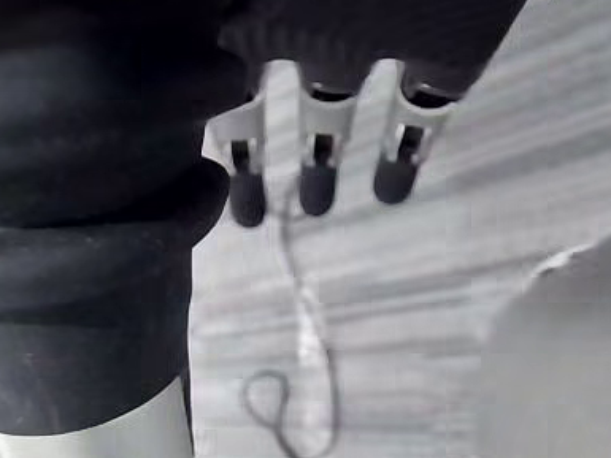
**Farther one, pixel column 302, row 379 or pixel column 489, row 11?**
pixel column 302, row 379

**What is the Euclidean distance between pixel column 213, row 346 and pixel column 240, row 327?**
about 88 mm

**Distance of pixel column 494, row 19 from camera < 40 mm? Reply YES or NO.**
NO

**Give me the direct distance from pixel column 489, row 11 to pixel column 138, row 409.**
about 82 mm

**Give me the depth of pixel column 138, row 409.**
about 64 mm

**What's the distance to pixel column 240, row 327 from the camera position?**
about 909 mm

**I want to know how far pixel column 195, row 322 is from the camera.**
about 998 mm

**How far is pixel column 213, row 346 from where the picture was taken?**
about 952 mm

